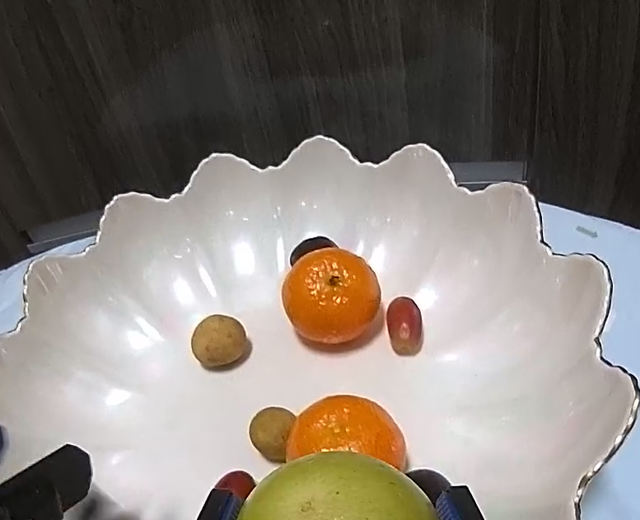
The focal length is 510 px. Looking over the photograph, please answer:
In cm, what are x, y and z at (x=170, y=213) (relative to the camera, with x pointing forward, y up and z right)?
(29.5, 3.0, -8.8)

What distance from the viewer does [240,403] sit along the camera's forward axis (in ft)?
0.777

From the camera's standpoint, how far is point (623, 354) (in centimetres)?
22.0

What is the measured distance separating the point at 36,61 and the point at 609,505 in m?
0.565

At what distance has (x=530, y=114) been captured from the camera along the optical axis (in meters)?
0.444

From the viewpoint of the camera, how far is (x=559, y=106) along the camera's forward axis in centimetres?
43.3

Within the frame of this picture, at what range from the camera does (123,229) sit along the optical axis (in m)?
0.284

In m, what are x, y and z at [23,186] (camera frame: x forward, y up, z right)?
(0.519, 0.101, -0.342)

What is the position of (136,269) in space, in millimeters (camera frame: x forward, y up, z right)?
(282, -3, -106)

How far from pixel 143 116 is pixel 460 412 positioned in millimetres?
410

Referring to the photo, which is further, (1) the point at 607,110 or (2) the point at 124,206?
(1) the point at 607,110

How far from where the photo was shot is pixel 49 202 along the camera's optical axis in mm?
533

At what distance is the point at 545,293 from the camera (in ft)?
0.672

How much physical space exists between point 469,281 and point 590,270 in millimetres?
69

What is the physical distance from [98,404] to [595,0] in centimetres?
48.6

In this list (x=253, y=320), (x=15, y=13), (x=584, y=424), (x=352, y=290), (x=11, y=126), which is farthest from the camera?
(x=11, y=126)

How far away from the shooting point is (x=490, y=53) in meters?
0.411

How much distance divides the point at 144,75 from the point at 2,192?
9.53 inches

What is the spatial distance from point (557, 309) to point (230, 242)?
0.185m

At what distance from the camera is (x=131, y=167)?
1.664ft

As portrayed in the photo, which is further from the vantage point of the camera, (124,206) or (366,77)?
(366,77)

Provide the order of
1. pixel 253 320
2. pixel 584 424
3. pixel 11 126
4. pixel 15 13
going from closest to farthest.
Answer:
pixel 584 424
pixel 253 320
pixel 15 13
pixel 11 126

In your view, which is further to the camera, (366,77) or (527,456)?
(366,77)
